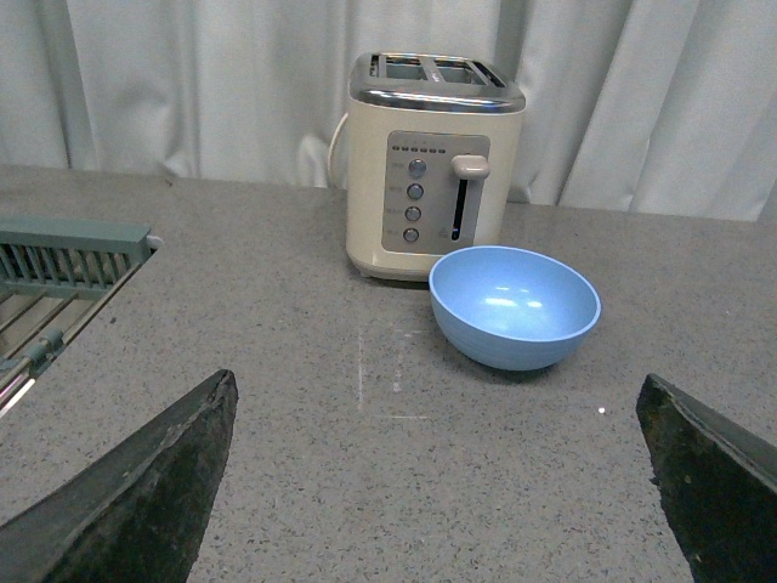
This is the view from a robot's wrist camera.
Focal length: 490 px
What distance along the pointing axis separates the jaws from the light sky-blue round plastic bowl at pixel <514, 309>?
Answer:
30.3 cm.
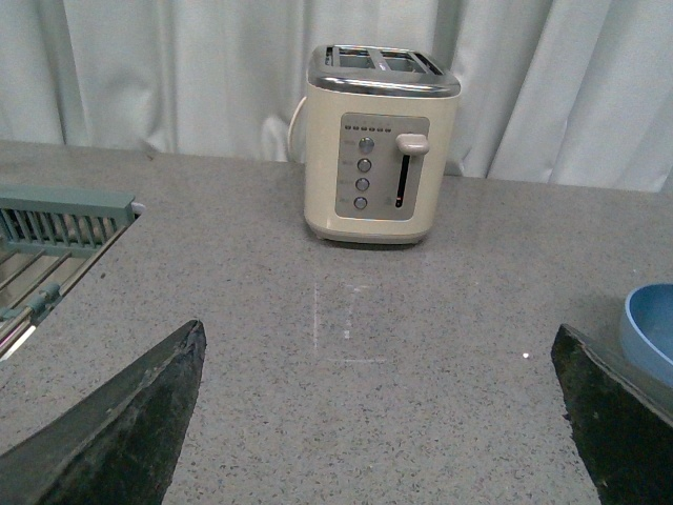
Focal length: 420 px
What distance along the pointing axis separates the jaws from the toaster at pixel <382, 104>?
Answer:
33.2 cm.
